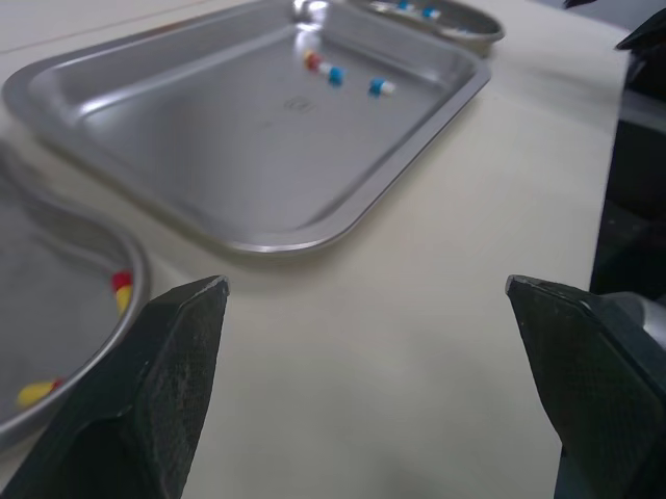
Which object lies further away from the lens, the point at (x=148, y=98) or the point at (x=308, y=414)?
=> the point at (x=148, y=98)
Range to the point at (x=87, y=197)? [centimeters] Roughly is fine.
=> around 20 cm
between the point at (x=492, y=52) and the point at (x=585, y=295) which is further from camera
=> the point at (x=492, y=52)
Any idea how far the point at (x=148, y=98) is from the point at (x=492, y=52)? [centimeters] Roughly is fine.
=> around 35 cm
